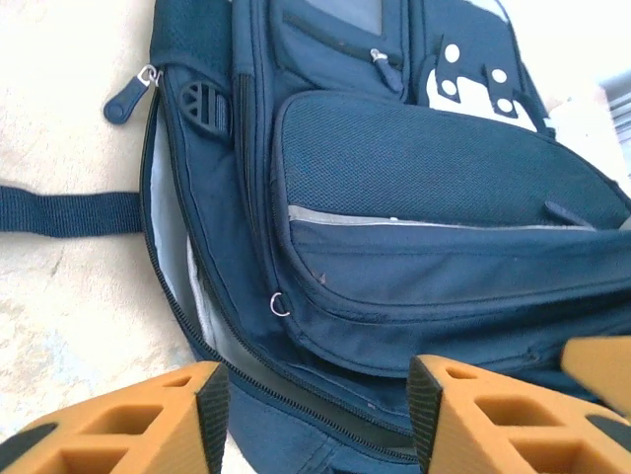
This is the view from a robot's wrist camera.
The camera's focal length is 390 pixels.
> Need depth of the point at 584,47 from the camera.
65.7 centimetres
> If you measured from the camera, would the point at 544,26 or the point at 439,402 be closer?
The point at 439,402
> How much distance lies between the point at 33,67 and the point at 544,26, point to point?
70.6 centimetres
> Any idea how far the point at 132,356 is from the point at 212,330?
4.9 centimetres
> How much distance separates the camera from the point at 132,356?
20.0 centimetres
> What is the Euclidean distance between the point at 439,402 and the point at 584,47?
81.5 centimetres
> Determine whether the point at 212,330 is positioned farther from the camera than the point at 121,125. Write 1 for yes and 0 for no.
0
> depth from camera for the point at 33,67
21.0 centimetres
